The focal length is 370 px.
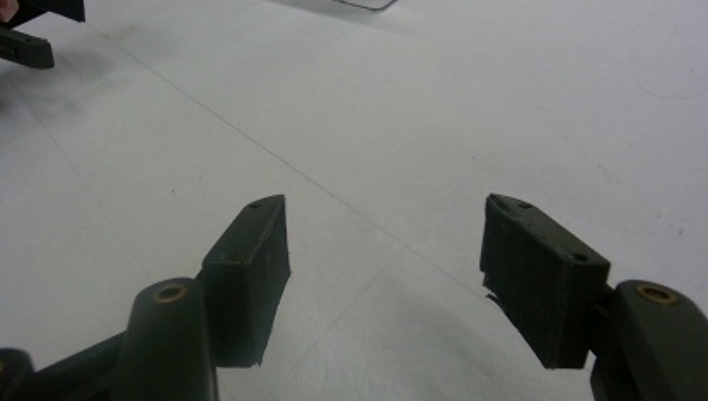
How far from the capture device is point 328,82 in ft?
0.828

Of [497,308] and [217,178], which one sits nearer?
[497,308]

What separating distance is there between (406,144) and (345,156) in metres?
0.035

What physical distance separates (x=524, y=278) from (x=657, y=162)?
0.136 meters

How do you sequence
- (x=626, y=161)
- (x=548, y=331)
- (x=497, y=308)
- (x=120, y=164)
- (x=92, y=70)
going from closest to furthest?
(x=548, y=331) → (x=497, y=308) → (x=626, y=161) → (x=120, y=164) → (x=92, y=70)

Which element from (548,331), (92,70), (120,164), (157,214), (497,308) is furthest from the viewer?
(92,70)

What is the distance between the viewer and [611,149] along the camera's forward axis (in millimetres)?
176

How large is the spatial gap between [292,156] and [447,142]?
0.088 m

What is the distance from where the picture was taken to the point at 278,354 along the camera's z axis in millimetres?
149

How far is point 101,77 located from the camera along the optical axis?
324mm

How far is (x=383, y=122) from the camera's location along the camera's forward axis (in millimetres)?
218

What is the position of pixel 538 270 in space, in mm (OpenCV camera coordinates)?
(38, 15, 77)

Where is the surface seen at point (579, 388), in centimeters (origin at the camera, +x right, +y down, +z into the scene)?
(7.5, 6.3, 12.3)

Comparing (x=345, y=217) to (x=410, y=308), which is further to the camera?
(x=345, y=217)

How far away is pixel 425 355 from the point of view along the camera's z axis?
0.138m

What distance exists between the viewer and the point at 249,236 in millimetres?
79

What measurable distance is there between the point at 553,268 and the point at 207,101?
259 millimetres

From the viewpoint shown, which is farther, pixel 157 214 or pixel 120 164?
pixel 120 164

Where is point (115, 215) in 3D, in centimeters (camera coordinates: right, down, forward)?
(-14.0, 0.9, 21.6)

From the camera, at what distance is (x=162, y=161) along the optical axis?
0.237 metres

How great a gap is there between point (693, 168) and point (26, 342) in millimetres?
317

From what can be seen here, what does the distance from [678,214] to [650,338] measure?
0.433 feet

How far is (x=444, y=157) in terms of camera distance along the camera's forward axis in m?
0.193
